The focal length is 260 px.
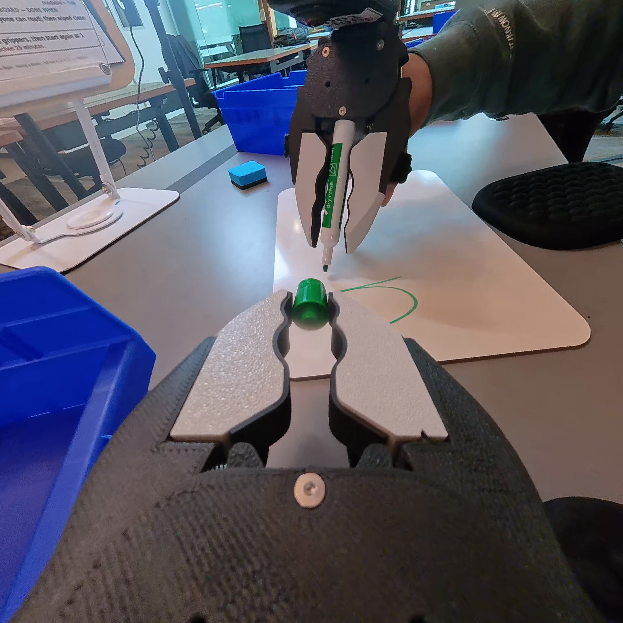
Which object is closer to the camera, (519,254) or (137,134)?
(519,254)

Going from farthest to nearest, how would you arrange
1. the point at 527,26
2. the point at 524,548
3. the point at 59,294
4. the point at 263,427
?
the point at 527,26 → the point at 59,294 → the point at 263,427 → the point at 524,548

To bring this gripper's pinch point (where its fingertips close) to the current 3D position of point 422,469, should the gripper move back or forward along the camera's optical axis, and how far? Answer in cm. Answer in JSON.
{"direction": "back", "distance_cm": 8.8}

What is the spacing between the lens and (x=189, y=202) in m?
0.415

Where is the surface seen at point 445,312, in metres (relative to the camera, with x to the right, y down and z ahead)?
(0.107, 0.001, 0.209)

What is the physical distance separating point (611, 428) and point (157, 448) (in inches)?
8.62

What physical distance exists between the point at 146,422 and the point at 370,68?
246 millimetres

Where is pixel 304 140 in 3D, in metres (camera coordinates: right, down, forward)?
(-0.006, -0.143, 0.219)

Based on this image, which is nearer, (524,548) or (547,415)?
(524,548)

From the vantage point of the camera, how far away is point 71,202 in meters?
2.170

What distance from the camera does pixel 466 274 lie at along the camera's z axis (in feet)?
0.767

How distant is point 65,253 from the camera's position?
0.337 m

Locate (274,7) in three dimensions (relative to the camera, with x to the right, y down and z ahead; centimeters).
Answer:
(-1.9, -15.8, 13.6)

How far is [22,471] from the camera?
0.529 feet

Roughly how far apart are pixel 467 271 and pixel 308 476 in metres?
0.244

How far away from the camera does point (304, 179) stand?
228mm

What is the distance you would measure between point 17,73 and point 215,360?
16.37 inches

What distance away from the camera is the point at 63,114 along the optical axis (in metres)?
1.254

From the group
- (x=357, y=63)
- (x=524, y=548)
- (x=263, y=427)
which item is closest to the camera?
(x=524, y=548)

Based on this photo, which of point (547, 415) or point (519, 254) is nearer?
point (547, 415)

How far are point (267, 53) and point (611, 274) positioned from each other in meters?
3.971

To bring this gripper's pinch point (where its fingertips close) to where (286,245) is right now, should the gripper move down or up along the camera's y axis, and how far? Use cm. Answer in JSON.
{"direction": "up", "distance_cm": 6.7}

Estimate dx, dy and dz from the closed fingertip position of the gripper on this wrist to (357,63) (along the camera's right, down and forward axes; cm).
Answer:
(3.3, -16.8, 4.2)

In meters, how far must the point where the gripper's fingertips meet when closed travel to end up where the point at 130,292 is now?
0.230

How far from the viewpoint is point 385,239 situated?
0.933 feet

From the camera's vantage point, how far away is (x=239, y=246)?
0.310 m
